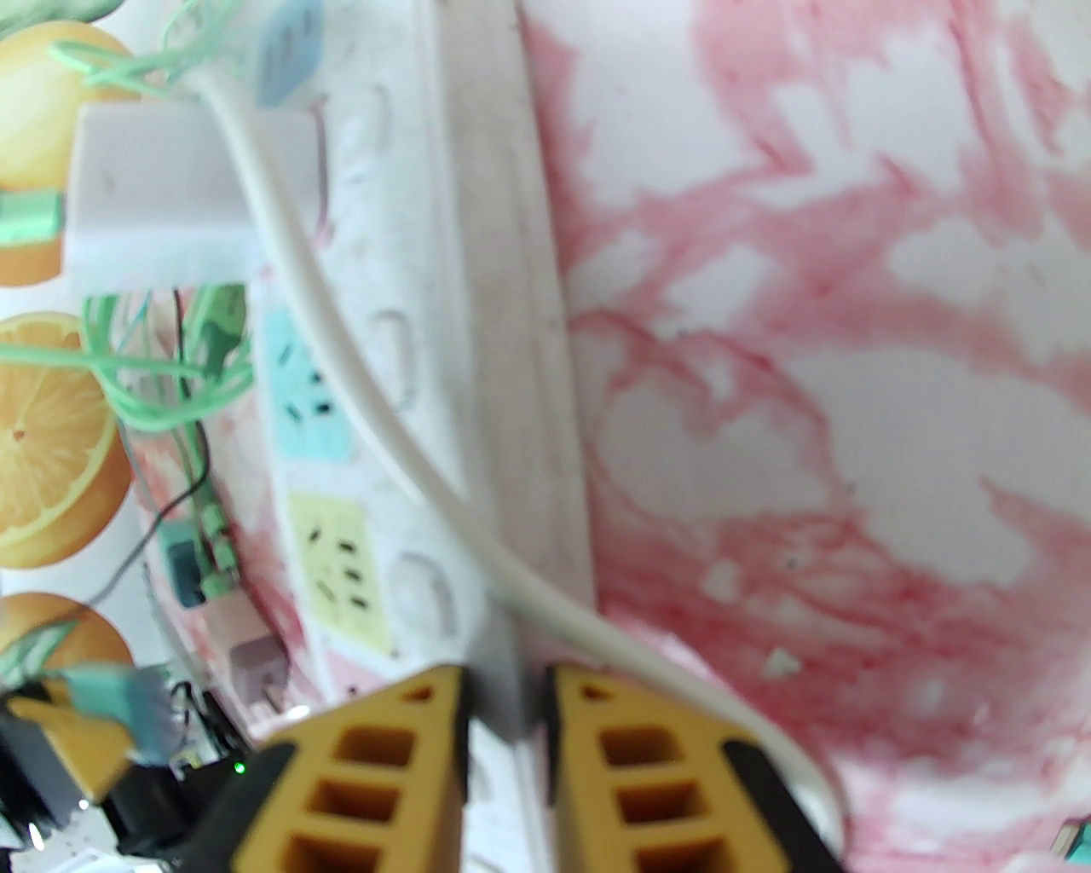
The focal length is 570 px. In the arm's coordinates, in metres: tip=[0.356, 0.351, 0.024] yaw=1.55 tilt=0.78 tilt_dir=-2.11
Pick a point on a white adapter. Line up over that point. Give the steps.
White adapter: pixel (163, 196)
Spot straight below the gripper: (524, 695)
Offset right in the picture ≈ -0.044 m
Offset up in the picture ≈ 0.087 m
Picture right, in the arm's axes = (cos(yaw), sin(yaw)) = (cos(1.55), sin(1.55)) = (0.021, 1.000)
Picture up, in the arm's axes = (-sin(yaw), cos(yaw)) = (-1.000, 0.021)
Move = offset right * picture right + offset up * picture up = -0.044 * (0.021, 1.000) + 0.087 * (-1.000, 0.021) = (-0.088, -0.042) m
Target = tip + move = (0.356, 0.351) + (-0.088, -0.042) = (0.268, 0.309) m
Length of the move = sqrt((-0.088)^2 + (-0.042)^2) = 0.098 m
Lined up to begin with (within 0.02 m)? 0.098 >= 0.02, so no
